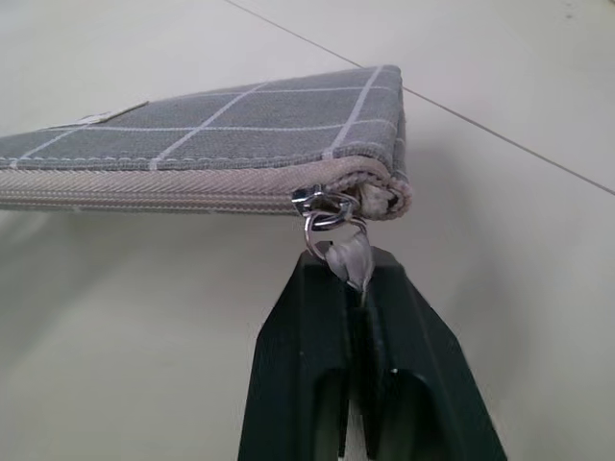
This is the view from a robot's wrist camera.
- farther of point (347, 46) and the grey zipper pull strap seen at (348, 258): point (347, 46)
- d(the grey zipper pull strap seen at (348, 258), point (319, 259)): 0.6 centimeters
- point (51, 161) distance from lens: 9.7 centimeters
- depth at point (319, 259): 7.6 centimeters
